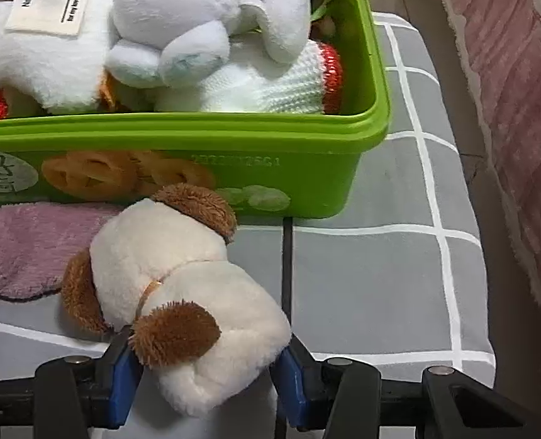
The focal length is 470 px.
Operator: From the camera's point of view, is the surface at x=268, y=189 or the surface at x=122, y=270 farther away?
Robot: the surface at x=268, y=189
Operator: Estimate how far from the lens the surface at x=237, y=125 is.
Robot: about 15.2 cm
Operator: The surface at x=440, y=208 vs the surface at x=103, y=79, which is nearer the lens?
Robot: the surface at x=103, y=79
